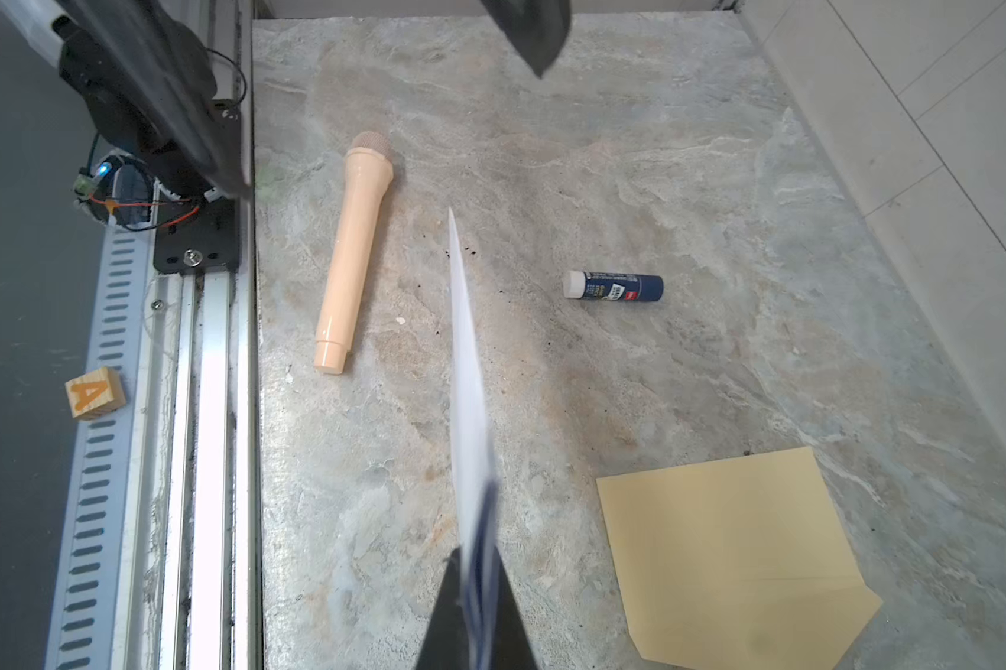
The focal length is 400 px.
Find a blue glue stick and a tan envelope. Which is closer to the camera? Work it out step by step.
Blue glue stick: at (613, 286), depth ≈ 39.7 cm
Tan envelope: at (724, 550), depth ≈ 34.4 cm
Depths: 34.4 < 39.7
Answer: tan envelope
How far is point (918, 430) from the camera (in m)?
0.41
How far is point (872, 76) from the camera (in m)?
0.50
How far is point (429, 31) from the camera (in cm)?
53.1
